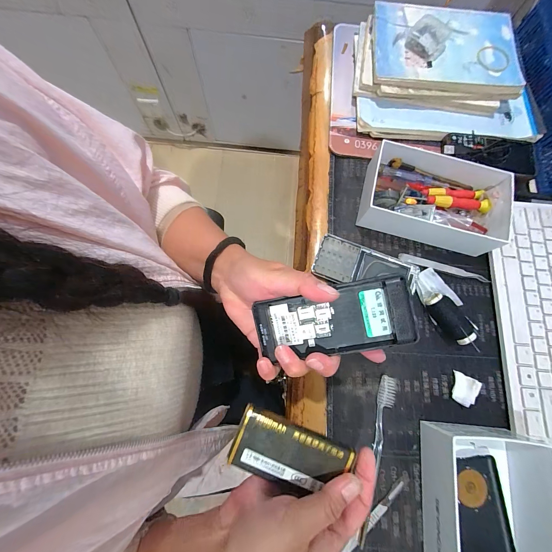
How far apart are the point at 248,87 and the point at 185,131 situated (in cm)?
37.3

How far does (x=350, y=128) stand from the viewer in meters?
0.382

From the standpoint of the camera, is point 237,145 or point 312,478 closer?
point 312,478

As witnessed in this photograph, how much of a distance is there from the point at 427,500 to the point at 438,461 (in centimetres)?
3.9

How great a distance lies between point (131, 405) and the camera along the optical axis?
209 mm

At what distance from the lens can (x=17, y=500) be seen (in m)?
0.144

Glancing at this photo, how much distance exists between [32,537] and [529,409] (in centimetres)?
44.6

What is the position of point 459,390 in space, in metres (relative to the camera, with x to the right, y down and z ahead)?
(0.212, 0.133, 0.303)

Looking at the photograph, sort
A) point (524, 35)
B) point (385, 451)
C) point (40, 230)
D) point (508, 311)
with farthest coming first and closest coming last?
point (524, 35) > point (508, 311) > point (385, 451) > point (40, 230)

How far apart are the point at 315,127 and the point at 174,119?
982mm

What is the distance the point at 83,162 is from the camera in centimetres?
20.4

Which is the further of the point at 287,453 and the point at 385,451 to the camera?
the point at 385,451

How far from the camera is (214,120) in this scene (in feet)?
3.662

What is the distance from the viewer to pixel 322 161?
0.381m

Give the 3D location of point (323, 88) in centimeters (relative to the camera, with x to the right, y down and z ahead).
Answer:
(7.4, -29.6, 41.2)

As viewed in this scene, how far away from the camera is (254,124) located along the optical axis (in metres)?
1.120

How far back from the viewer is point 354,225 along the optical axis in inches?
13.85

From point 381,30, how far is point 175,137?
1087 millimetres

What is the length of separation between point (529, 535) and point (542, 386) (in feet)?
0.485

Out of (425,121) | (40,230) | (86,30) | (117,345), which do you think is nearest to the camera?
(40,230)

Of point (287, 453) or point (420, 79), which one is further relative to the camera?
point (420, 79)

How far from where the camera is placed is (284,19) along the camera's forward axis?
74.6cm

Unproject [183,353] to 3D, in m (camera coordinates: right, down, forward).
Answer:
(-0.091, 0.077, 0.260)
